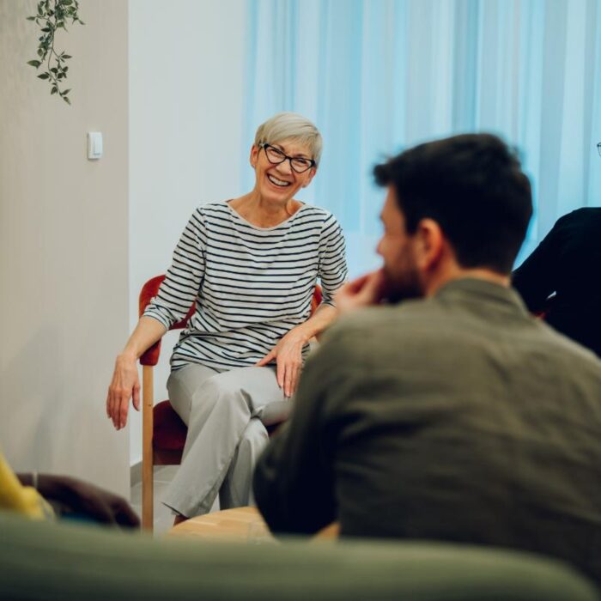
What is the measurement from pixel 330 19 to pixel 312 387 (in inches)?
125

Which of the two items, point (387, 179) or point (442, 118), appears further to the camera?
point (442, 118)

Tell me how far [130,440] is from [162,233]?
80cm

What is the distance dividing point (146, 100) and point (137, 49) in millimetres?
186

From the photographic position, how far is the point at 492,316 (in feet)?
3.66

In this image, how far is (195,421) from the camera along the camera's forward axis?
246 cm

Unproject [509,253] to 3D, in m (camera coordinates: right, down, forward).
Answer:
(0.26, -0.06, 1.19)

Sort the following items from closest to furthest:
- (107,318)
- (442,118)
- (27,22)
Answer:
(27,22), (107,318), (442,118)

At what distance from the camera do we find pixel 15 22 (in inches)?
99.6

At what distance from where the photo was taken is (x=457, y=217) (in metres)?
1.16

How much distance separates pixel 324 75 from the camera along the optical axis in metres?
4.04

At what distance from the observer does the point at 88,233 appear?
293cm

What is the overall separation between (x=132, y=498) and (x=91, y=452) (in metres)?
0.43

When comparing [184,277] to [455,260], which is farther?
[184,277]

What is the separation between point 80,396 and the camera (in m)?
3.02

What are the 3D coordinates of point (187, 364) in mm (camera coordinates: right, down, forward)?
(-317, 180, 2697)

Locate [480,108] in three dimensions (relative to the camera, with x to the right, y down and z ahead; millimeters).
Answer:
(714, -762, 3809)

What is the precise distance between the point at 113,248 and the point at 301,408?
2056 millimetres

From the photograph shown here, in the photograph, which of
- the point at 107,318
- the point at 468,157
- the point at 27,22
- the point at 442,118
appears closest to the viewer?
the point at 468,157

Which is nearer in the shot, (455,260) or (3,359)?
(455,260)

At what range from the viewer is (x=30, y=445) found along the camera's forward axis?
2.81 m

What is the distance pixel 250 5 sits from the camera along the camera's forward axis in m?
4.13

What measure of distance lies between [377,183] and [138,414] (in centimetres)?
242
